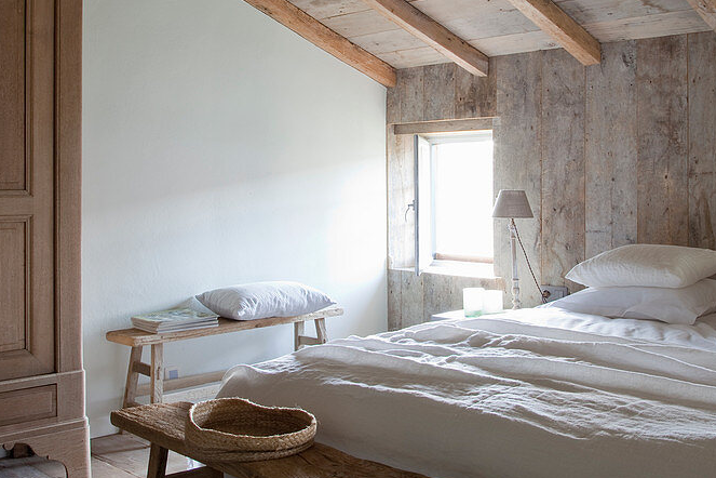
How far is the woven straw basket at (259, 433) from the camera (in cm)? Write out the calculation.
Edges: (184, 429), (317, 429)
True size ≈ 32.9 cm
Apparent size = 317 − 184 = 133 px
Focal length ≈ 830 px
Depth = focal length × true size / apparent size = 830 × 32.9 / 133 = 205.3 cm
